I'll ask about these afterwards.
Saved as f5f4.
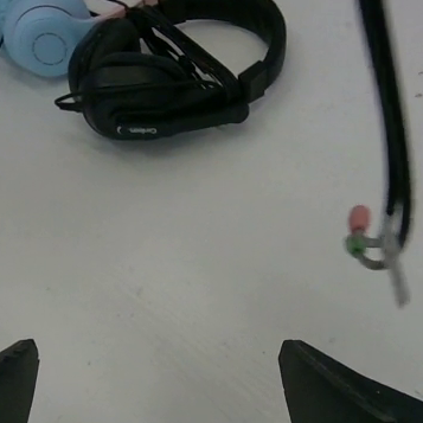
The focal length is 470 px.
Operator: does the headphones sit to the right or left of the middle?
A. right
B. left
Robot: B
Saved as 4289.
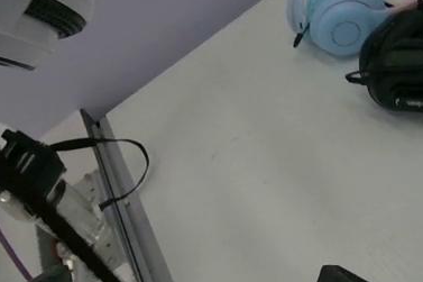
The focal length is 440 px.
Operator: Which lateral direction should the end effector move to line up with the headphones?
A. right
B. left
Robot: A
